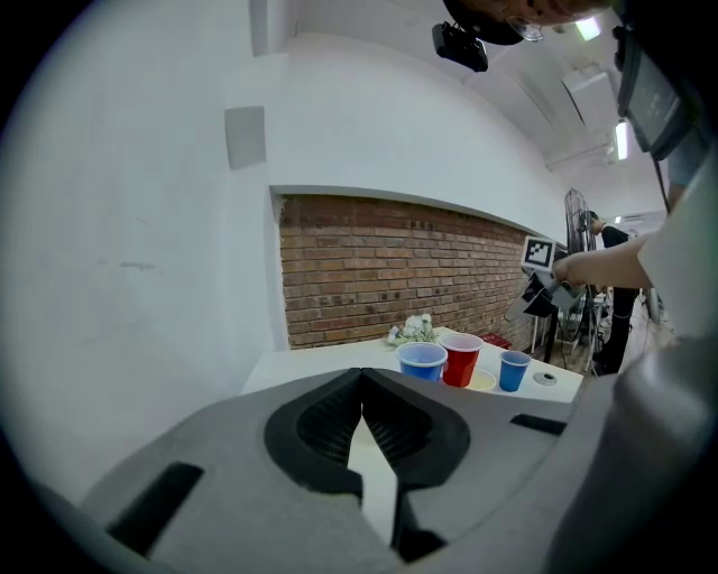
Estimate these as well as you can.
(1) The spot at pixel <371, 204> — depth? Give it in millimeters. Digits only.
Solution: 871
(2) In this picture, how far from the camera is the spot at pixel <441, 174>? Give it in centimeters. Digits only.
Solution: 81.1
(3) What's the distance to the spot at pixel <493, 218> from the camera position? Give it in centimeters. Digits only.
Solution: 104.0
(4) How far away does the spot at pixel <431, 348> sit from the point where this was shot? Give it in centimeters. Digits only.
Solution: 24.2
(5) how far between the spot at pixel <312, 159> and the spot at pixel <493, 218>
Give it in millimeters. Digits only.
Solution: 1287
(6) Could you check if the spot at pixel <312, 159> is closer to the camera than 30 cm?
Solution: No.
